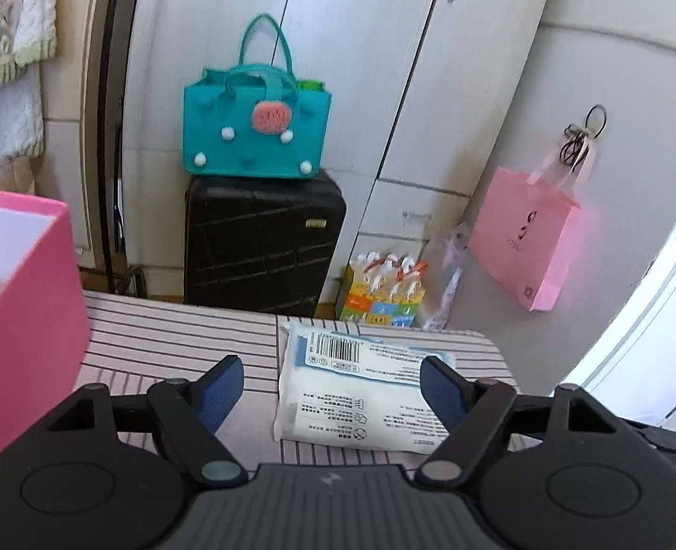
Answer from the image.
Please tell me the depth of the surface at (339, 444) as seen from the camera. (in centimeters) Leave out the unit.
21.8
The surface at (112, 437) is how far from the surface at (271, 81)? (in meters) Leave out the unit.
0.758
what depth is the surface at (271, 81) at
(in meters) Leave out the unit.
0.683
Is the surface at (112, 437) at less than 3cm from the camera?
nope
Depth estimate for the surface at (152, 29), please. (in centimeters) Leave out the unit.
64.7
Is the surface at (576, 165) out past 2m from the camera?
nope
